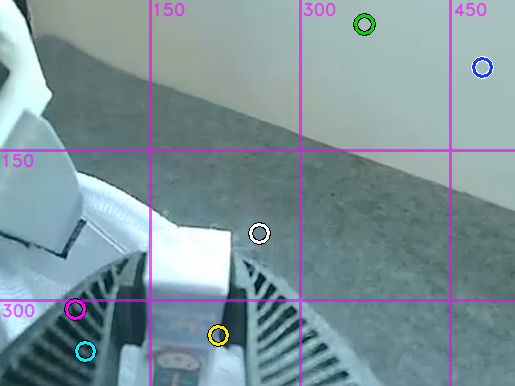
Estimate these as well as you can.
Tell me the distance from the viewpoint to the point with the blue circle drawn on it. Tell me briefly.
41.8 cm from the camera.
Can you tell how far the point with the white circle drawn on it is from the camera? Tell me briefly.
That's 43.1 cm.
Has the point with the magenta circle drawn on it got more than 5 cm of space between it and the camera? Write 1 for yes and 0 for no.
1
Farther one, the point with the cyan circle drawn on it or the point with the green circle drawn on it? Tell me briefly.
The point with the green circle drawn on it, by depth.
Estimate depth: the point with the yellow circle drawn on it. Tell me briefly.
About 11.9 cm.
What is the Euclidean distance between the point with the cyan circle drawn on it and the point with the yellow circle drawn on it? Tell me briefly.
roughly 3.3 cm
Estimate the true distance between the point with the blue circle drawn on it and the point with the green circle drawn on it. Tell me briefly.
approx 9.1 cm
